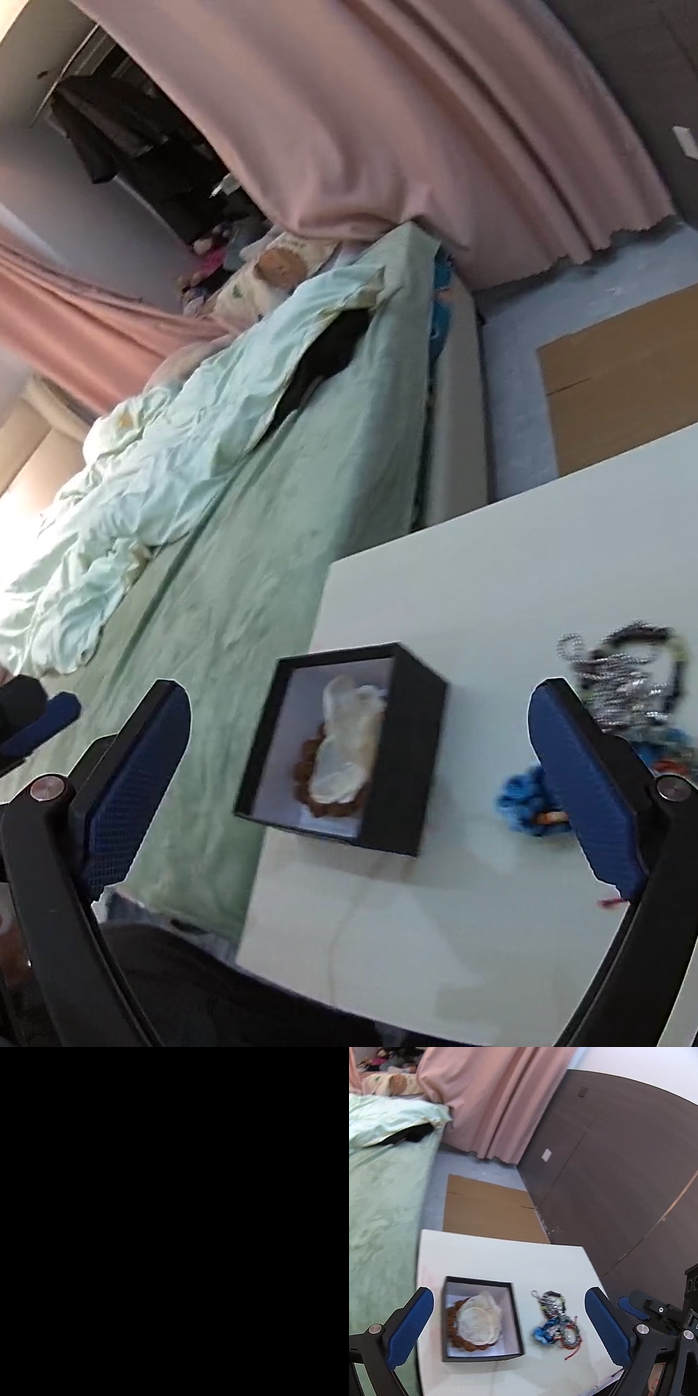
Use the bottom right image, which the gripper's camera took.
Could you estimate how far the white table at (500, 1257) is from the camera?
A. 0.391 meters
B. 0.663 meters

A. 0.391 meters

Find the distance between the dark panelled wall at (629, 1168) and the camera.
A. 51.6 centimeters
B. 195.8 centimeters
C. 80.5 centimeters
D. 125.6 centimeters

C. 80.5 centimeters

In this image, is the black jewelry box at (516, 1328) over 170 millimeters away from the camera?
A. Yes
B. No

A. Yes

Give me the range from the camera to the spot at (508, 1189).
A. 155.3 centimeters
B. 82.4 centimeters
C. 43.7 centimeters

A. 155.3 centimeters

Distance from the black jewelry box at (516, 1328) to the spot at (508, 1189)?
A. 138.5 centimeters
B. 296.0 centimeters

A. 138.5 centimeters

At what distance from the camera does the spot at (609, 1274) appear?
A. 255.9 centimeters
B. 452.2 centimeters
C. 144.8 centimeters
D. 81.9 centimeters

D. 81.9 centimeters

